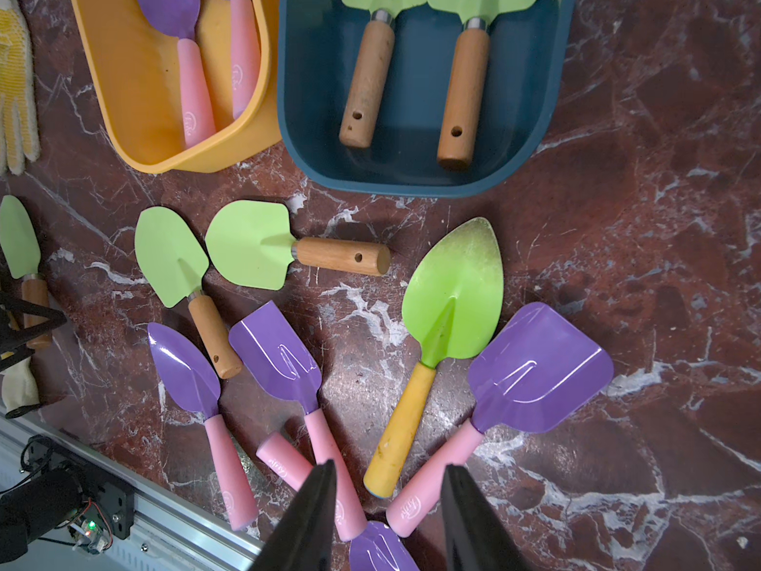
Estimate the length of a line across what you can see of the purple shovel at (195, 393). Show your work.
Actual span ≈ 20.1 cm
Opposite edges: (164, 326), (255, 517)
Span in pixels = √((255 - 164)² + (517 - 326)²) = 212 px
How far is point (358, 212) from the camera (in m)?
0.275
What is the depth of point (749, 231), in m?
0.196
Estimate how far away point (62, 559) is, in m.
0.489
